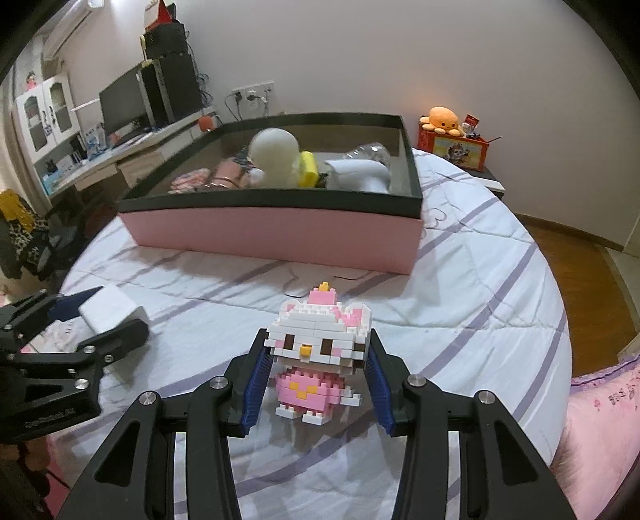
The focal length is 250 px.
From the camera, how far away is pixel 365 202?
0.417 ft

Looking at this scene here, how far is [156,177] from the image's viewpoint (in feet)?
0.749

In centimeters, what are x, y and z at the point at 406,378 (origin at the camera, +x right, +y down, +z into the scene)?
(3.2, 3.6, 7.6)

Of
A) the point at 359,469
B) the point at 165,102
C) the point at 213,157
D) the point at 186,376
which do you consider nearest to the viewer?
the point at 359,469

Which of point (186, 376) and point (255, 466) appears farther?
point (186, 376)

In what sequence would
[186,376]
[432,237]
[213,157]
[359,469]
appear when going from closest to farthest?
[359,469] < [186,376] < [432,237] < [213,157]

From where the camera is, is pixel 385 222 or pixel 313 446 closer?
pixel 313 446

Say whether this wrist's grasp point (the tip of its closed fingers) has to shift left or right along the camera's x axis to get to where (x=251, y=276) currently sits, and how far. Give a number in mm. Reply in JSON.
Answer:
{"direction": "left", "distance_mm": 46}

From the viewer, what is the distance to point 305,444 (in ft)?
0.306

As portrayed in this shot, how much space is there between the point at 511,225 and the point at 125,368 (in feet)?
1.129

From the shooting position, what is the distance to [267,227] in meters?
0.156

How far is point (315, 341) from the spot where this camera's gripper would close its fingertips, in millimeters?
39

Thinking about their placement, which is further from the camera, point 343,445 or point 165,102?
point 165,102

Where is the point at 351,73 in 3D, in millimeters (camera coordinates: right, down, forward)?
(169, -943, 872)

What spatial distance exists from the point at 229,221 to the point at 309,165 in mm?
95

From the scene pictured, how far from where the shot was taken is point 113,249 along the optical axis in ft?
0.712

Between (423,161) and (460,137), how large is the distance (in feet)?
2.837

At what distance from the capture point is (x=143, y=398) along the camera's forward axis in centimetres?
6.0

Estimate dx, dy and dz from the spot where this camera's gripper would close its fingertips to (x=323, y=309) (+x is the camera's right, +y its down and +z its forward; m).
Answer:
(0.002, -0.022, -0.030)

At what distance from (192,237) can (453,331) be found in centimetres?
19.8

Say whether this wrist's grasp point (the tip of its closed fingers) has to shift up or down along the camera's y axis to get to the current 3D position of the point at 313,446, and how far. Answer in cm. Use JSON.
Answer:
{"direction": "down", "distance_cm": 4.1}

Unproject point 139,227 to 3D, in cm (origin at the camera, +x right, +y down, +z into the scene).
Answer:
(-17.1, -4.5, 19.3)

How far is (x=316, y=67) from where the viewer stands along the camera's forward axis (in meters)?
0.869

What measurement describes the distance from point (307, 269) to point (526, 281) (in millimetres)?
168

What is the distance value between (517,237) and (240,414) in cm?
24.7

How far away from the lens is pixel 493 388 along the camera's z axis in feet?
0.310

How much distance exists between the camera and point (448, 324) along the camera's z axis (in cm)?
12.6
